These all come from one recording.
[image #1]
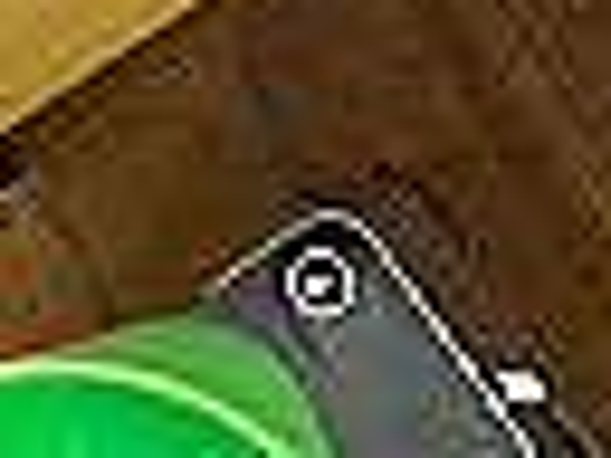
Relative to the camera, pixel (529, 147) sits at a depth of 860 millimeters.
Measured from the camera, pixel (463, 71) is 876 millimeters away.
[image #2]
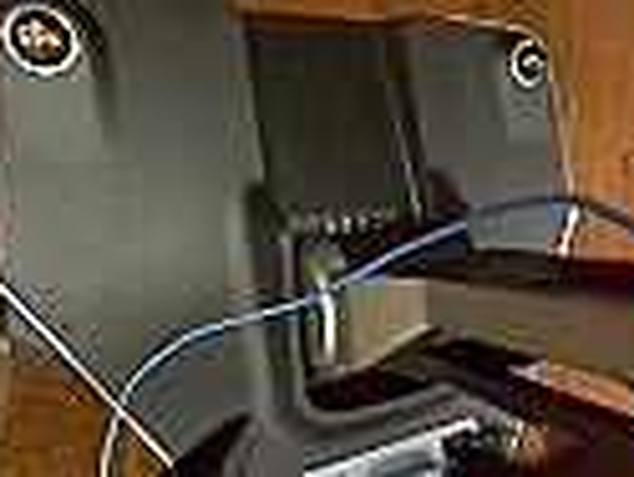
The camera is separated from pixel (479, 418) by 506 millimeters.
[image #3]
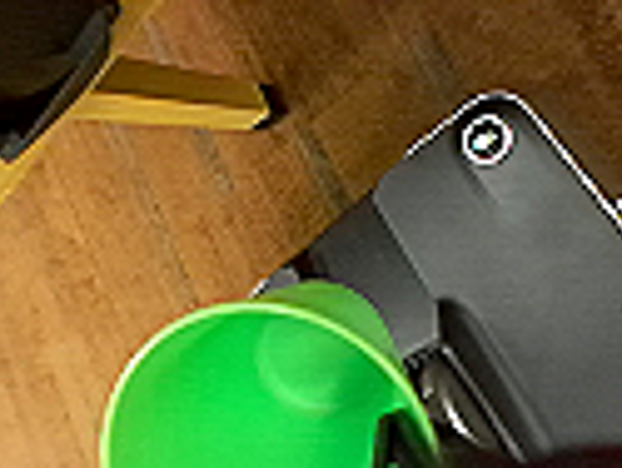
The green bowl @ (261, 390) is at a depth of 177 millimeters.
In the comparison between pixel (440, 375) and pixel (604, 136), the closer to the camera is pixel (440, 375).
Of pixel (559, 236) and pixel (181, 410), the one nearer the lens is pixel (181, 410).
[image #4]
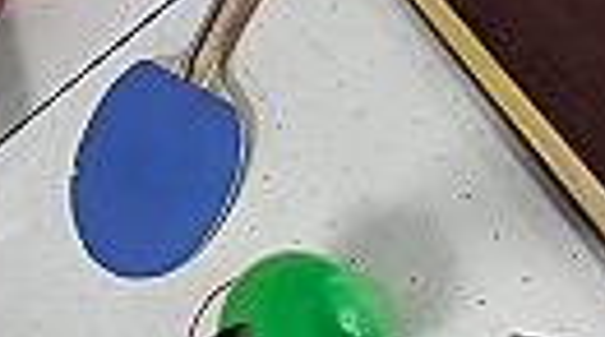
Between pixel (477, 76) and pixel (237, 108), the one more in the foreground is pixel (477, 76).
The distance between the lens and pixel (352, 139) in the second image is 510 millimeters.
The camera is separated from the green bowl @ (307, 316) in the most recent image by 211 millimeters.
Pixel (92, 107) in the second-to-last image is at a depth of 726 millimeters.
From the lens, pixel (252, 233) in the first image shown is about 990 millimeters away.
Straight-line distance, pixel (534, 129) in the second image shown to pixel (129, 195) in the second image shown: 486 millimeters.
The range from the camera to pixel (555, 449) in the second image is 206 millimeters.
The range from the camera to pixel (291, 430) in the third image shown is 174 millimeters.
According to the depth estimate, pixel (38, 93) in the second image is 372 millimeters from the camera.
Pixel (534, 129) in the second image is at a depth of 581 millimeters.
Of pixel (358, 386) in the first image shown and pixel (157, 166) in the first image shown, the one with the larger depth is pixel (157, 166) in the first image shown.
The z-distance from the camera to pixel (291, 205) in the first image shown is 965 millimeters.
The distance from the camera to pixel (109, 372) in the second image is 371 millimeters.
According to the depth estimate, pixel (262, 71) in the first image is 958 millimeters from the camera.
